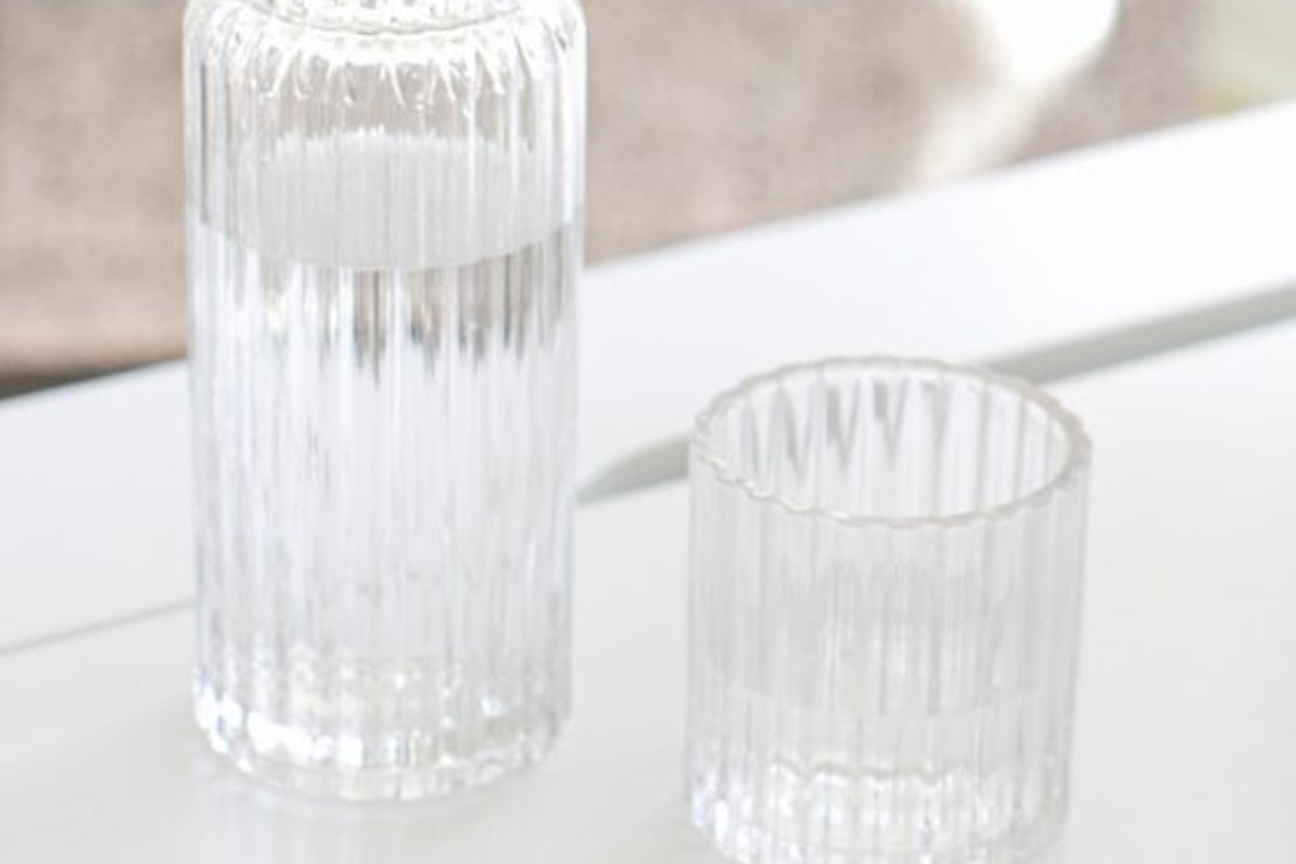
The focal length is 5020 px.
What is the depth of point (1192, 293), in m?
1.212
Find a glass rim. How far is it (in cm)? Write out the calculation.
Pixel: (890, 365)
Opposite edges: (690, 437), (1085, 447)
Span in pixels = sqrt((1085 - 690)**2 + (447 - 437)**2) = 395 px
True span ~ 7.6 cm
Distance = focal length * true span / span in pixels = 5020 * 7.6 / 395 = 96.6 cm
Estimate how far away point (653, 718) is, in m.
1.020
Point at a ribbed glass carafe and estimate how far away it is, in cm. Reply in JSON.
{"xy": [386, 207], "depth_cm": 96.1}
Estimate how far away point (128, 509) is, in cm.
108.3
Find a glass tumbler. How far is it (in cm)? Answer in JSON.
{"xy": [886, 623], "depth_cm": 94.7}
